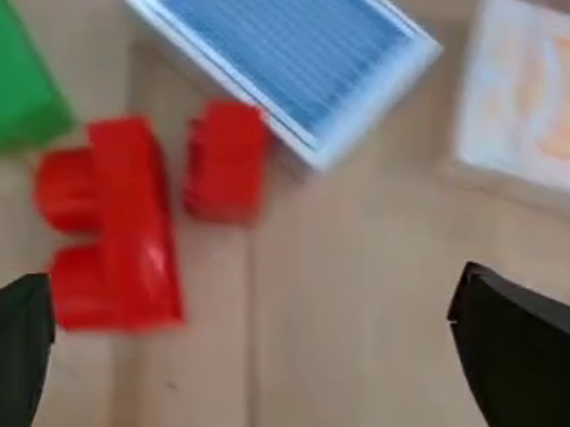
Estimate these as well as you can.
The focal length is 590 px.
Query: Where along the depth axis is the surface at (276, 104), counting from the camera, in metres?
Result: About 0.196 m.
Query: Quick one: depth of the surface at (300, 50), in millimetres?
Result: Depth: 202 mm.
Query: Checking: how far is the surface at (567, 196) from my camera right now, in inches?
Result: Its depth is about 8.3 in.
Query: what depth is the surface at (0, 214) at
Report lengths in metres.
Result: The surface at (0, 214) sits about 0.191 m away.
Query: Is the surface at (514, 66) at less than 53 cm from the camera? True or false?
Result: True
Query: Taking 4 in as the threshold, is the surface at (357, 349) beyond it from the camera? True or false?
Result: True
